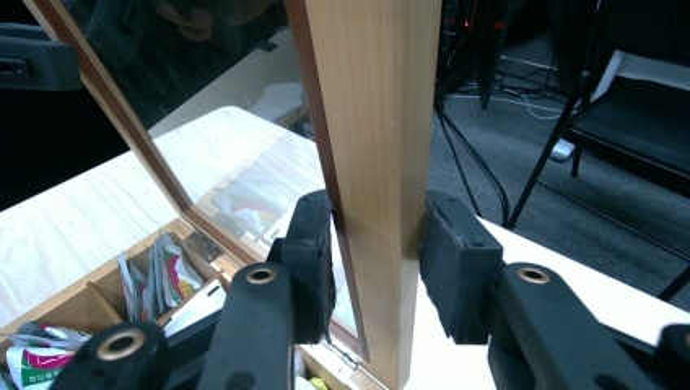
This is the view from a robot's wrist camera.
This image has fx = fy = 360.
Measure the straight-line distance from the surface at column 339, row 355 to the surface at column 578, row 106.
Somewhere around 45.2in.
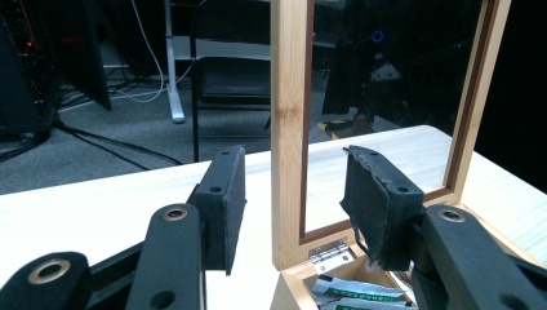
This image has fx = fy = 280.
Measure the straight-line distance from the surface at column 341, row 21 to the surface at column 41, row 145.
Somewhere around 63.1in.
